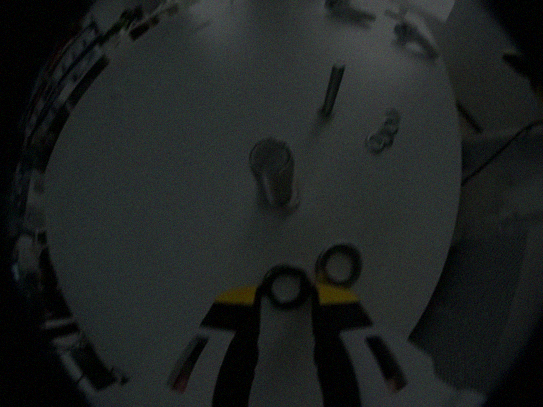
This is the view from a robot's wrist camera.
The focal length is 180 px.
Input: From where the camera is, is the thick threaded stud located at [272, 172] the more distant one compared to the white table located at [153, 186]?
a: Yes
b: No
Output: b: No
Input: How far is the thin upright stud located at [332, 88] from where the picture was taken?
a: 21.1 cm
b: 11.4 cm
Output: b: 11.4 cm
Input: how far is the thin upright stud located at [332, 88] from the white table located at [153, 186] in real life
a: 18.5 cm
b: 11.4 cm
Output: a: 18.5 cm
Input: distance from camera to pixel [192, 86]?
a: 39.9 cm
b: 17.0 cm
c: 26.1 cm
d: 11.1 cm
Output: b: 17.0 cm
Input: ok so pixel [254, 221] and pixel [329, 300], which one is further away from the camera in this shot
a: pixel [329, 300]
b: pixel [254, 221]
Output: b: pixel [254, 221]
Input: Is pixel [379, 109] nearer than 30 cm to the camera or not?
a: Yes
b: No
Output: a: Yes
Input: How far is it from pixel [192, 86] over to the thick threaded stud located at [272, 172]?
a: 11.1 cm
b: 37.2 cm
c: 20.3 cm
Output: c: 20.3 cm
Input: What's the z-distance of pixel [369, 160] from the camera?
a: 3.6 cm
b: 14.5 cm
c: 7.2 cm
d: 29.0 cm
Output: b: 14.5 cm
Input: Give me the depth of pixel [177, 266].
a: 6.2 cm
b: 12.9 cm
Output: b: 12.9 cm
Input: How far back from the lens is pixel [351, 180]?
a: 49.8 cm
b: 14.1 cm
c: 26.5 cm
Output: b: 14.1 cm
